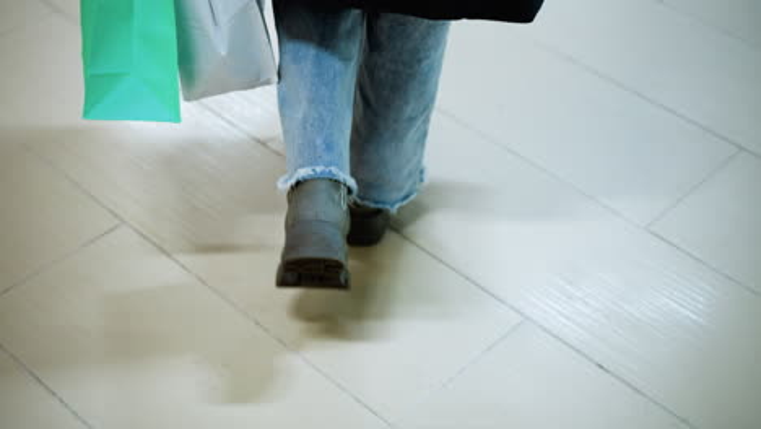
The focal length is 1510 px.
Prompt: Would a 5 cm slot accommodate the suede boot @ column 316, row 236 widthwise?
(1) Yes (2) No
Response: 2

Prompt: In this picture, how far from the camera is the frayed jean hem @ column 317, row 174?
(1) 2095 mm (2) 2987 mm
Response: 1

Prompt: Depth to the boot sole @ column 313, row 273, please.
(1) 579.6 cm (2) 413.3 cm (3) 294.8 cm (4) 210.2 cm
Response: 4

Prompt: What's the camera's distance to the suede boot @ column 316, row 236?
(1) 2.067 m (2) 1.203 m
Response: 1

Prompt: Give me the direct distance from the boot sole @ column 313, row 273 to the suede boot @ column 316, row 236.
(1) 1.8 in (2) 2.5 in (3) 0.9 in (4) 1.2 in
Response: 2

